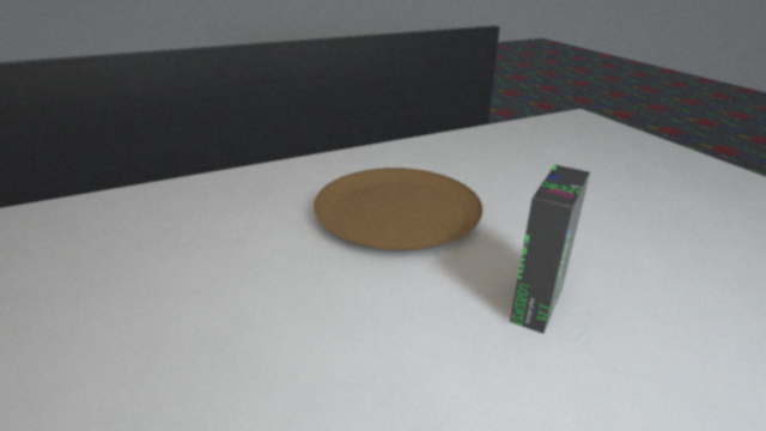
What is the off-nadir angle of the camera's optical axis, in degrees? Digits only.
60
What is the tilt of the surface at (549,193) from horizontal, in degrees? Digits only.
0
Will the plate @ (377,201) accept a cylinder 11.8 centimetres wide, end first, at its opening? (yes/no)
Yes
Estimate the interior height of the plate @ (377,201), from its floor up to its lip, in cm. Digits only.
1.3
